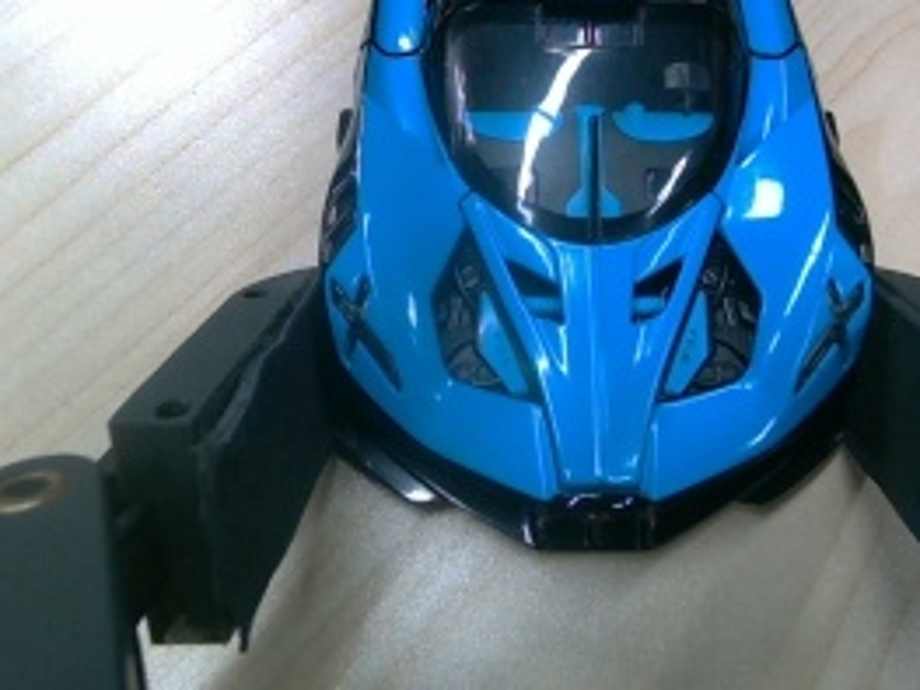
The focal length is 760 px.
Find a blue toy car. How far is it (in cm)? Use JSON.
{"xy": [592, 257], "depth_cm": 8.0}
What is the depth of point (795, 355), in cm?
8.1
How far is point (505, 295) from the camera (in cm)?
8.0
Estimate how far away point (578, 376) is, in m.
0.077
